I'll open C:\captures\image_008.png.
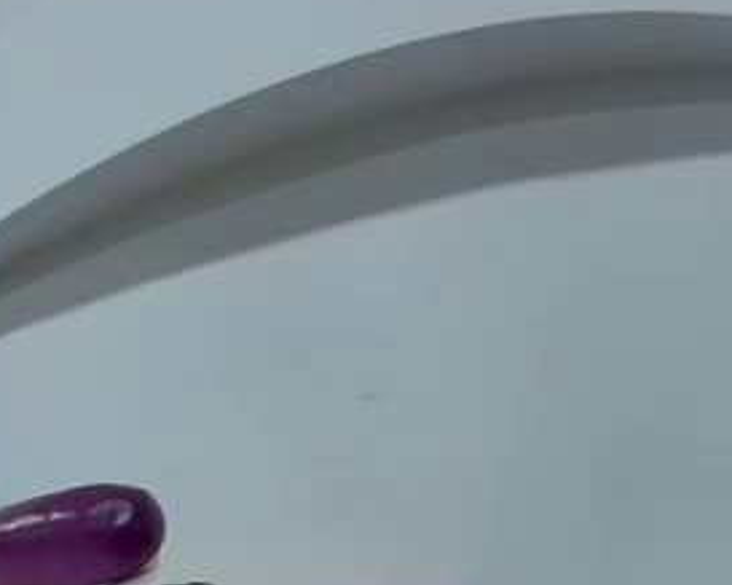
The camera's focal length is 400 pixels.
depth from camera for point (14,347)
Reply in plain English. 63.1 cm.
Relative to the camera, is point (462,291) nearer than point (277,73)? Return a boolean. false
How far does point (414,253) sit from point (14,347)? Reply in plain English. It comes to 81.2 cm.
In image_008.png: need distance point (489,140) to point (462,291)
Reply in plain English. It comes to 24.3 cm.
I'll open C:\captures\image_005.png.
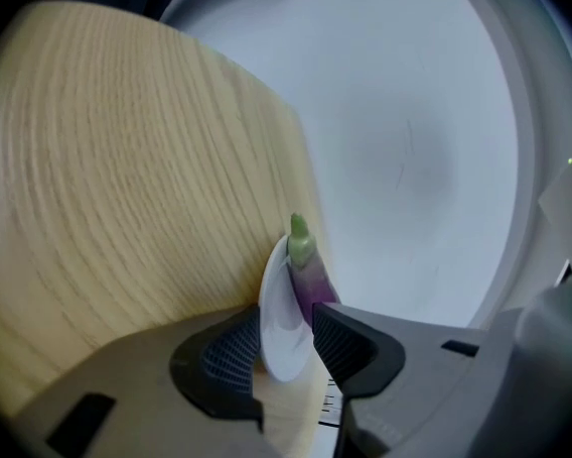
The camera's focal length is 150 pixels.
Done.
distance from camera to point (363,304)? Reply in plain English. I'd estimate 49.5 cm.
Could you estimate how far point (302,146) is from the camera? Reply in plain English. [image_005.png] I'd say 30.1 cm.
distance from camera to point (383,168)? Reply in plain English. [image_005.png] 29.7 cm or so.
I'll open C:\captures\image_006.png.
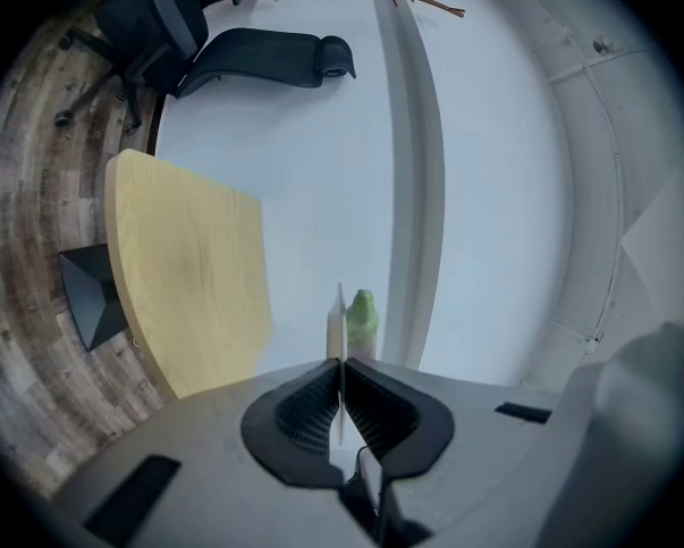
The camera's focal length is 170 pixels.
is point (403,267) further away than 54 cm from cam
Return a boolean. true
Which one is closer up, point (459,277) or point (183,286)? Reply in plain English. Point (183,286) is closer to the camera.
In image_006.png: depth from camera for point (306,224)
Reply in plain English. The camera is 71.7 cm from point (306,224).
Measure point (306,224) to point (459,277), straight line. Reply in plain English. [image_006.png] That's roughly 71.5 cm.
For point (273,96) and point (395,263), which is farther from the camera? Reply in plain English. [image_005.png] Farther: point (395,263)
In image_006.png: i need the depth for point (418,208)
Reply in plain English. Depth: 73.6 cm.
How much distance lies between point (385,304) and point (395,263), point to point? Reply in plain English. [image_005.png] 19.1 cm
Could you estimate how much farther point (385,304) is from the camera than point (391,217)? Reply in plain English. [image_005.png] Around 12.4 cm deeper.
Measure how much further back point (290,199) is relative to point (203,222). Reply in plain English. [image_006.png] Estimated 37.8 cm.
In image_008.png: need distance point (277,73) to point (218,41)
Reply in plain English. Straight line: 11.8 cm.
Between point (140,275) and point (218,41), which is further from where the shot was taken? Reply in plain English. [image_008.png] Point (140,275) is the farther one.
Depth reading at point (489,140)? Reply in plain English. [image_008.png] Its depth is about 68.2 cm.
